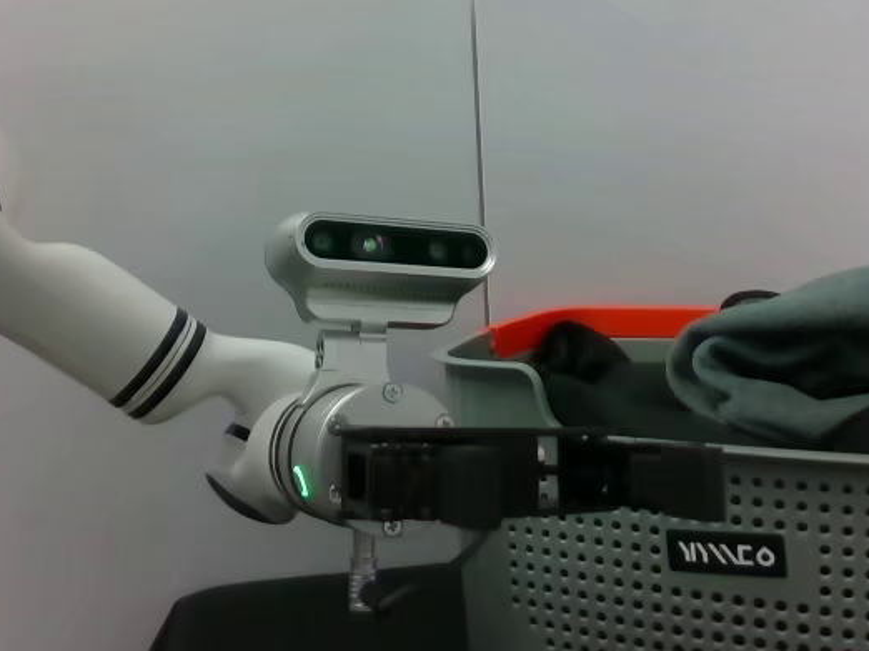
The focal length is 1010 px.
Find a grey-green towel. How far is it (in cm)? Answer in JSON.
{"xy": [791, 367], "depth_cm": 52.7}
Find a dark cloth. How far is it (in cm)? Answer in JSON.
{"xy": [280, 613], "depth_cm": 70.7}
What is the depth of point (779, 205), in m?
0.807
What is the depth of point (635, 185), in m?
0.795
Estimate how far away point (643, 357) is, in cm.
78.1
